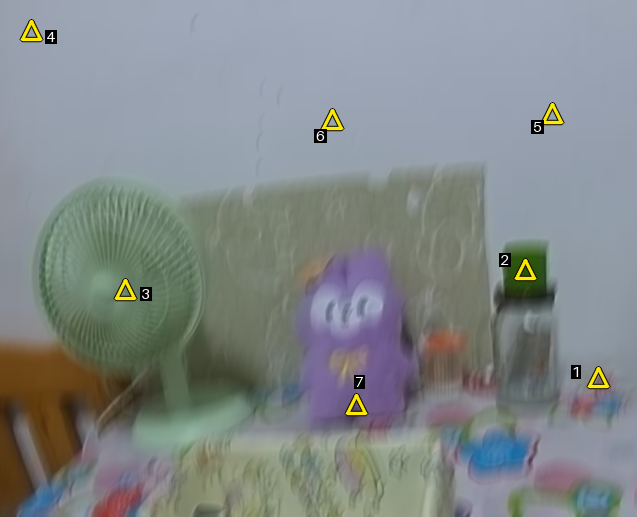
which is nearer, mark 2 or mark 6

mark 2

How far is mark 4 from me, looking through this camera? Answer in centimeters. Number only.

81.9

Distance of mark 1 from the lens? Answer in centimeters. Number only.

67.1

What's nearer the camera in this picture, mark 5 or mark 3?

mark 3

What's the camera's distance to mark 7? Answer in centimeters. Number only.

65.1

